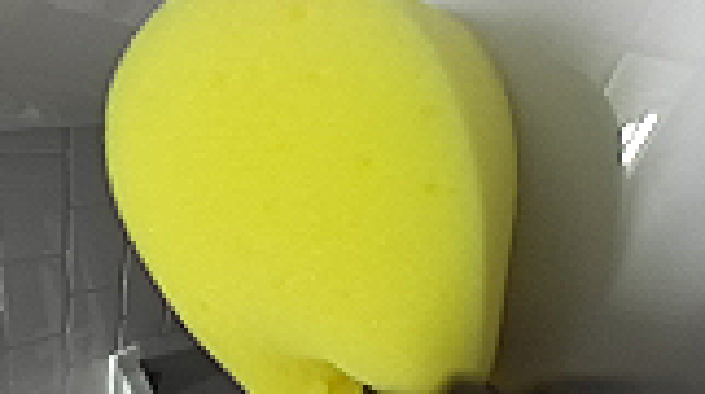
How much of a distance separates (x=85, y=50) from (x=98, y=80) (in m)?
0.03

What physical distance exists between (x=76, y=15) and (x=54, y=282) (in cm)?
44.6

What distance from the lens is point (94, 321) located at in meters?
0.63

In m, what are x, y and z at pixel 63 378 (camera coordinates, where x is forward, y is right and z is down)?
(0.648, -0.509, 0.320)

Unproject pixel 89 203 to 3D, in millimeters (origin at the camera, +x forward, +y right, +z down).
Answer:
(537, -380, 9)

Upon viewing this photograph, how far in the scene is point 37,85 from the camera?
0.31 m

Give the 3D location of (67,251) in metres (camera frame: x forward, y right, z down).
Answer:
(0.550, -0.423, 0.081)

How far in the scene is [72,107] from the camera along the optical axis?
331mm

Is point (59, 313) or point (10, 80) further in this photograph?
point (59, 313)

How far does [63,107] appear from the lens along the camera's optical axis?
0.33m

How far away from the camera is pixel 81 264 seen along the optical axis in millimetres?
572

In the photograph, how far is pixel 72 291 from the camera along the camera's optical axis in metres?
0.58

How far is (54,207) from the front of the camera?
51.1 centimetres

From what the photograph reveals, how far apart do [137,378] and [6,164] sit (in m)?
0.44

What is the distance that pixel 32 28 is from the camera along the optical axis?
28.4 centimetres

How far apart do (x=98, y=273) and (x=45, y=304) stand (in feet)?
0.27

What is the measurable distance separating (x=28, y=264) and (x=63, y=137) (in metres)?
0.20

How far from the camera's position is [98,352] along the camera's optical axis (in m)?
0.67

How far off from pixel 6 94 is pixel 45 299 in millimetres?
403
